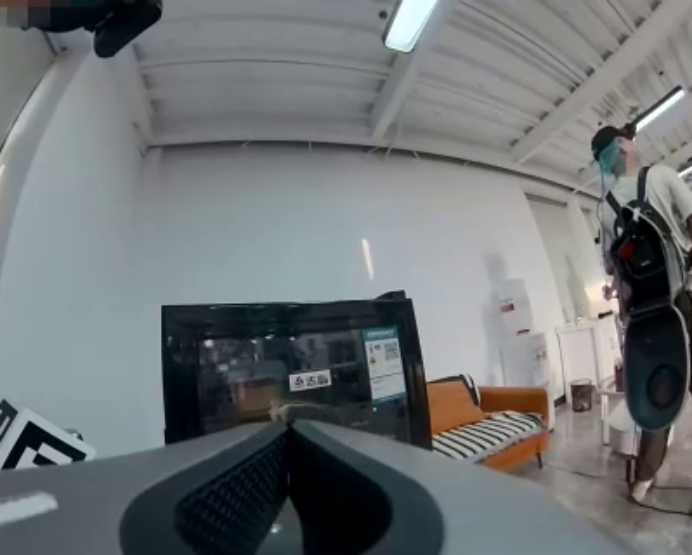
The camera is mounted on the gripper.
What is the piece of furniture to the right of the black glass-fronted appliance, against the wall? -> It is an orange sofa with a black and white striped cover on its seat.
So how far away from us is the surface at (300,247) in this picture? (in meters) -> 1.85
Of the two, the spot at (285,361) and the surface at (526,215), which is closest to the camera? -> spot at (285,361)
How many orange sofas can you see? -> There is one orange sofa.
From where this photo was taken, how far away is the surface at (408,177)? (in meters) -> 2.36
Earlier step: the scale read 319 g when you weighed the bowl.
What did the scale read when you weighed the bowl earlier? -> The scale read 319 g.
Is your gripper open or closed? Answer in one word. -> Closed
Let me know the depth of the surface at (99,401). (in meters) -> 0.84
